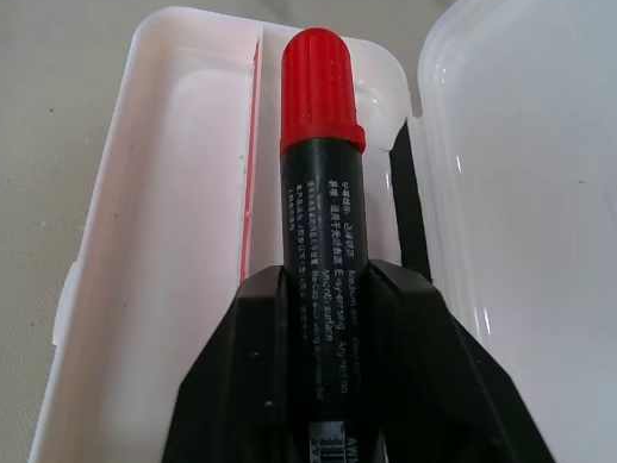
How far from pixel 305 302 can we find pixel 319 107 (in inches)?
1.65

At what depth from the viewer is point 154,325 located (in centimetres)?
11.2

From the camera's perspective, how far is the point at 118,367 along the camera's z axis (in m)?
0.107

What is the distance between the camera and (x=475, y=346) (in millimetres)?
69

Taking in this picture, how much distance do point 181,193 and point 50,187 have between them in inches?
1.37

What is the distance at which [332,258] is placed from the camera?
8.6 cm

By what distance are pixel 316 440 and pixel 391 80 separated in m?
0.110

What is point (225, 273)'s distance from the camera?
0.395ft

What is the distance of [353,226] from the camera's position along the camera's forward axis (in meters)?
0.090

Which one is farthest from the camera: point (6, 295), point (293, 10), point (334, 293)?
point (293, 10)

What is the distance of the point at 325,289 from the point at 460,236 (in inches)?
1.69

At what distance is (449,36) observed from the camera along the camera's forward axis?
0.452 ft

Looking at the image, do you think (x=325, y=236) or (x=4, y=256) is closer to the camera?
(x=325, y=236)

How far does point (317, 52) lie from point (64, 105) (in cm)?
7.6

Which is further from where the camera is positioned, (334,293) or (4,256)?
(4,256)

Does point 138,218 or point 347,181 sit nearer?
point 347,181

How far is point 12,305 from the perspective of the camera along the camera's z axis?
0.359ft

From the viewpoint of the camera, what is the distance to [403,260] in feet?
0.432

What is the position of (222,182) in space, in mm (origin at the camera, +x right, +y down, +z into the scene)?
(-25, -14, 134)

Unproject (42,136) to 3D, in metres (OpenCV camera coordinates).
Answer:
(-0.074, -0.027, 0.128)

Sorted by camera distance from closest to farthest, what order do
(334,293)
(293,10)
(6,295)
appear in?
1. (334,293)
2. (6,295)
3. (293,10)

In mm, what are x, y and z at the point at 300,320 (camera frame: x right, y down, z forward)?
(-1, 16, 83)

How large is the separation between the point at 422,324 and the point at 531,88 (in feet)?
0.248
